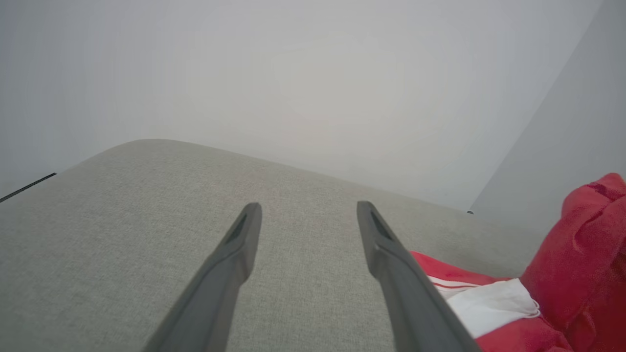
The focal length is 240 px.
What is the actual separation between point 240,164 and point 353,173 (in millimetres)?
376

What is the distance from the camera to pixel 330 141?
680 mm

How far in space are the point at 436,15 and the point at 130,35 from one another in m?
0.732

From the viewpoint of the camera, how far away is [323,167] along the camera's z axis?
28.15 inches

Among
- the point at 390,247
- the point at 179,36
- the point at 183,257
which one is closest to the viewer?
the point at 390,247

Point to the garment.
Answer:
[582, 274]

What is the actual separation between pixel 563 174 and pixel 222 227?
38.45 inches

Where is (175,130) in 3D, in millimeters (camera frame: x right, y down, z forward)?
(-393, -115, 691)

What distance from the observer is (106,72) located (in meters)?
0.628

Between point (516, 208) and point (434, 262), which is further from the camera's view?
point (516, 208)

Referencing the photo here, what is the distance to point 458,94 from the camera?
60.6cm

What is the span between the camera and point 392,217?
39.2cm

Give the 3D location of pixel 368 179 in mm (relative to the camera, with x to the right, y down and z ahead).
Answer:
(172, 29, 728)

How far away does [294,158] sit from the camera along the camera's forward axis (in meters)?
0.708

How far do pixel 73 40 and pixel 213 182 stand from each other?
0.633 metres

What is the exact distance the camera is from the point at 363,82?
0.605m

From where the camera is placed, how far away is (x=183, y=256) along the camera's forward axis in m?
0.241

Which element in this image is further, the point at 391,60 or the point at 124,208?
the point at 391,60
